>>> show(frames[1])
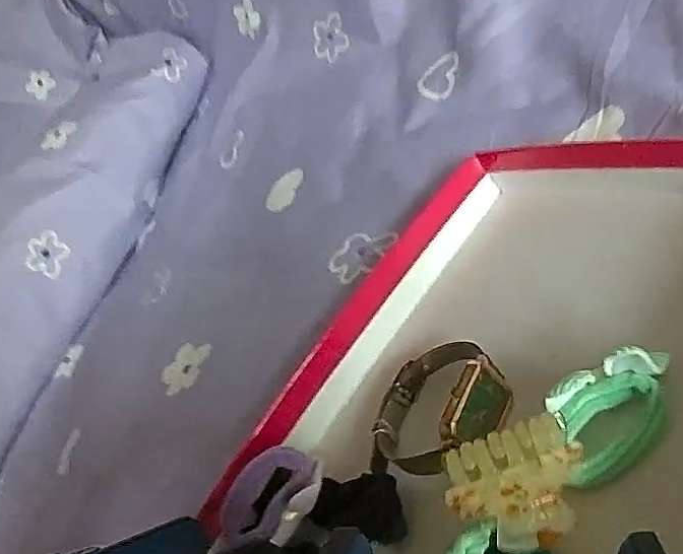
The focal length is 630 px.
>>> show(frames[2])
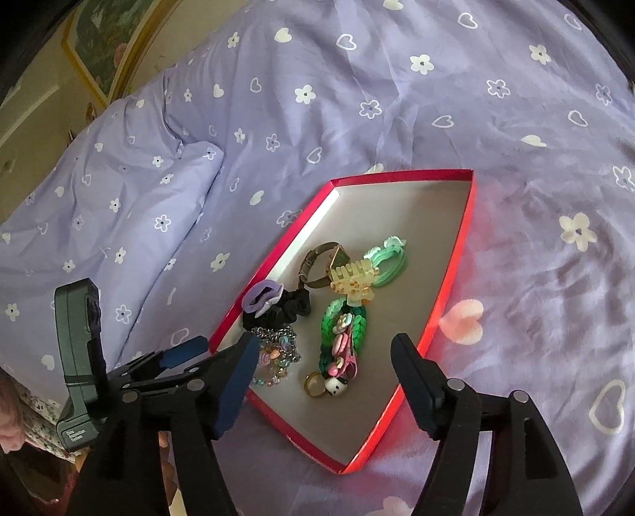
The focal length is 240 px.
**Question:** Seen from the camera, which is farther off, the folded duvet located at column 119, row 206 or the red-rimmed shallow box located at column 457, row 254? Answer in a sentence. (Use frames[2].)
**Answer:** Of the pair the folded duvet located at column 119, row 206 and the red-rimmed shallow box located at column 457, row 254, the one farther out is the folded duvet.

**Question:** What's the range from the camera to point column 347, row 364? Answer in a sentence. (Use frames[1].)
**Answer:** From the look of it, point column 347, row 364 is 0.298 metres from the camera.

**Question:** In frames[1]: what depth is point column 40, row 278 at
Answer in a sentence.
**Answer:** The depth of point column 40, row 278 is 0.575 metres.

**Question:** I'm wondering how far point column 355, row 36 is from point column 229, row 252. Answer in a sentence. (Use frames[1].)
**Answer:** A string stretched from point column 229, row 252 to point column 355, row 36 would measure 0.205 metres.

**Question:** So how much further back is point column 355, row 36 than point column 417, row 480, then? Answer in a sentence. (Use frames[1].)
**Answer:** Depth-wise, point column 355, row 36 exceeds point column 417, row 480 by 0.270 metres.

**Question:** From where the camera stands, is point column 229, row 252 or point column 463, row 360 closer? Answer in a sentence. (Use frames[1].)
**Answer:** Of point column 229, row 252 and point column 463, row 360, the camera is closer to point column 463, row 360.

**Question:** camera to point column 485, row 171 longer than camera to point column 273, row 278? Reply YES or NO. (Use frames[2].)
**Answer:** NO.

